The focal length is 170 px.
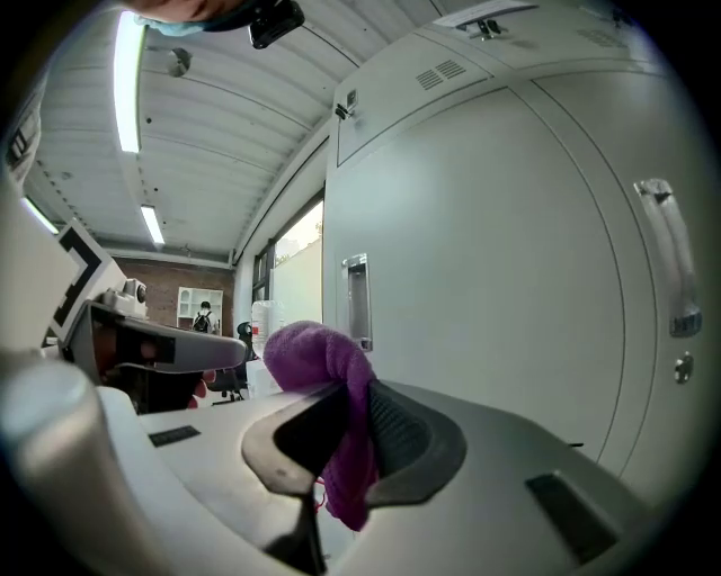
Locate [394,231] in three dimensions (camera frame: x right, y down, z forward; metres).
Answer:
(0.035, -0.061, 0.160)

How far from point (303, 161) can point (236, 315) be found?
338.3 centimetres

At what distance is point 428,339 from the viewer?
0.128 meters

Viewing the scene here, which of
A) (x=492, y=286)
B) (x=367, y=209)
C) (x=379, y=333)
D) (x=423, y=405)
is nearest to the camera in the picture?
(x=423, y=405)

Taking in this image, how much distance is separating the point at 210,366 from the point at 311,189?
2.043 meters

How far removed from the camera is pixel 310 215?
1916 mm

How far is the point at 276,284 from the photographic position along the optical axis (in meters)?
2.443

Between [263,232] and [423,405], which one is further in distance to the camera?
[263,232]

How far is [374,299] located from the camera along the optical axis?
17.0 centimetres

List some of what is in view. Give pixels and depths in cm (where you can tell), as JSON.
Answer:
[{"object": "long ceiling lamp", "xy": [126, 84]}, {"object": "purple cloth", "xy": [325, 351], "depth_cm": 10.3}]

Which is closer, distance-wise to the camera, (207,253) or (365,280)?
(365,280)

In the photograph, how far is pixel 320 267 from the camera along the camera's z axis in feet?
5.274

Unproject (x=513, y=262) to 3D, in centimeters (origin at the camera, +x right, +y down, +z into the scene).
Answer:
(10.2, -2.1, 9.0)

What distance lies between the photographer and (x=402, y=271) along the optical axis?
0.150 meters

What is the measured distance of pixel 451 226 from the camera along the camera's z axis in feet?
0.399

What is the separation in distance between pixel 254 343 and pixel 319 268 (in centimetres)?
88.7

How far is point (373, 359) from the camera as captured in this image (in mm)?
164

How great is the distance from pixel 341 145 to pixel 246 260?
12.106 feet
